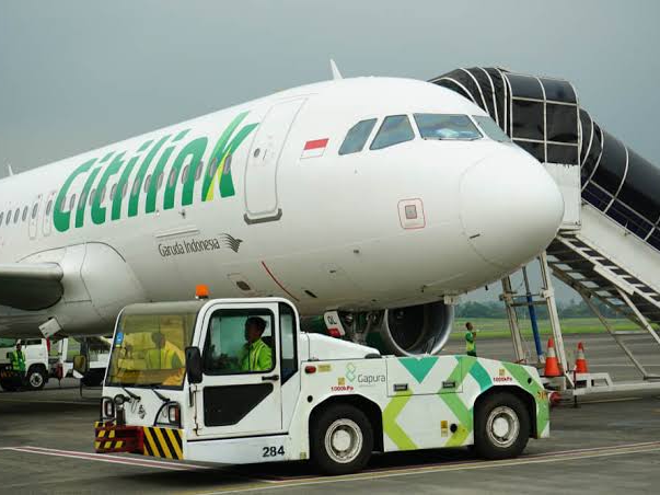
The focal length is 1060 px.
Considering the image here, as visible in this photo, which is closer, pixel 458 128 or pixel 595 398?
pixel 458 128

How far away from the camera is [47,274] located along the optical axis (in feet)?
56.6

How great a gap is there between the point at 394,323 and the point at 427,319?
60 cm

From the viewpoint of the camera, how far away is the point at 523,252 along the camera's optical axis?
11.7m

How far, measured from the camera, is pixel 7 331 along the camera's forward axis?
2034 cm

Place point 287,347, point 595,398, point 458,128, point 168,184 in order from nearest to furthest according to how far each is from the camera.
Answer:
point 287,347
point 458,128
point 168,184
point 595,398

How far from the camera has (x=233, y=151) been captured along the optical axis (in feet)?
46.6

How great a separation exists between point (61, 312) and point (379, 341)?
6308 millimetres

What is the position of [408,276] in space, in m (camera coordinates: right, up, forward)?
(0.90, -0.33, 12.20)

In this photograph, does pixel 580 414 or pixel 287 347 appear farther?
pixel 580 414

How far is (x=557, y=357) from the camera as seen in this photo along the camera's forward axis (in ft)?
55.9

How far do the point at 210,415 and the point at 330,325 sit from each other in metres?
4.46

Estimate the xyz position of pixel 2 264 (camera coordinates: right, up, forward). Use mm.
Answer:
(-5798, -300, 18784)

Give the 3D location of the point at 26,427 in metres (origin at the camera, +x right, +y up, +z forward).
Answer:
(-4.63, -2.75, 16.18)

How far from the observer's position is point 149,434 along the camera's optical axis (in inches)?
379

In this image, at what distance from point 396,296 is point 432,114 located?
7.37ft

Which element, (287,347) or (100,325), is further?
(100,325)

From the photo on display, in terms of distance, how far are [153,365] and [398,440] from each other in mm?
2426

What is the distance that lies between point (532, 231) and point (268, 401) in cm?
373

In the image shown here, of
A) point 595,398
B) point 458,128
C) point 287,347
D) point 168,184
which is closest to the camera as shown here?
point 287,347

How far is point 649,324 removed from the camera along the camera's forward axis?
60.3ft

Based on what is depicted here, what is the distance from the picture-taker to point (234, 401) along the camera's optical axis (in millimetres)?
9431

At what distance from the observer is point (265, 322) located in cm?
978
